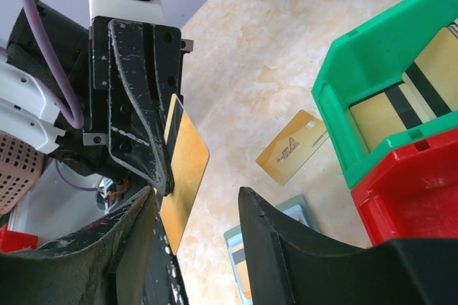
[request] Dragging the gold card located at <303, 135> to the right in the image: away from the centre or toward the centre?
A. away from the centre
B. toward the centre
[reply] A
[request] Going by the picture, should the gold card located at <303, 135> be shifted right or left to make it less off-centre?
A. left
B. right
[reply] A
